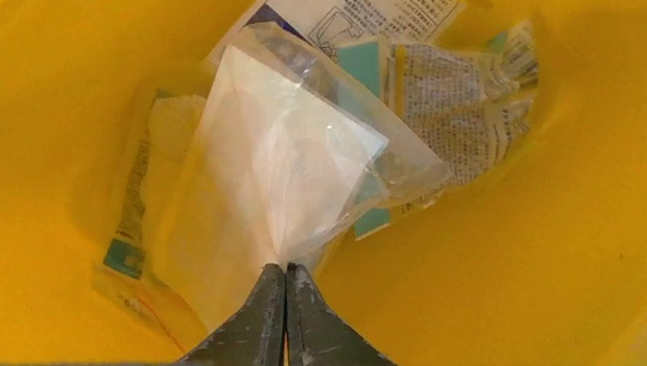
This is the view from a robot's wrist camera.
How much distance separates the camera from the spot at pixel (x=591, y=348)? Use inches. Its depth is about 5.4 inches.
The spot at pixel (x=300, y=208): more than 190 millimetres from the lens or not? No
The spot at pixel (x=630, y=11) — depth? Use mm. Depth: 188 millimetres.
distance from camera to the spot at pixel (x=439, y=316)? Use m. Looks like 0.180 metres.
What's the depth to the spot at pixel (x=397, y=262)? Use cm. It's roughly 21.4 centimetres from the lens.
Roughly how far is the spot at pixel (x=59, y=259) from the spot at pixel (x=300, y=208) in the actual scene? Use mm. roughly 99 millimetres
